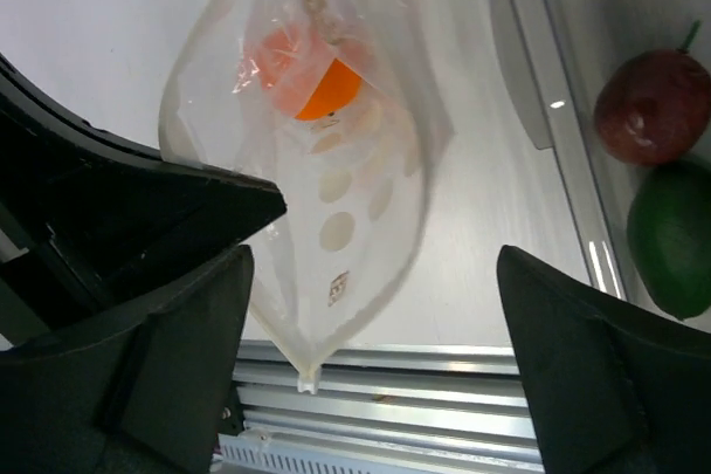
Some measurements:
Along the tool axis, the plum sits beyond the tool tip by 10.7 centimeters.
